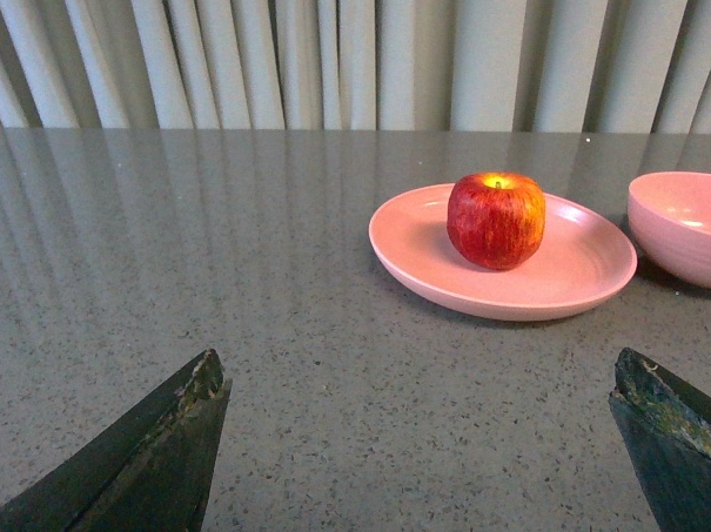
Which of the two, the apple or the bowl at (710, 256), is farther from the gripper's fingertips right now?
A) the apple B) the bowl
B
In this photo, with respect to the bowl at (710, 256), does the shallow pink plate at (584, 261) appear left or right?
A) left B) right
A
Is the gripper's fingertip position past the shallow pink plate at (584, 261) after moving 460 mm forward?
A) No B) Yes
B
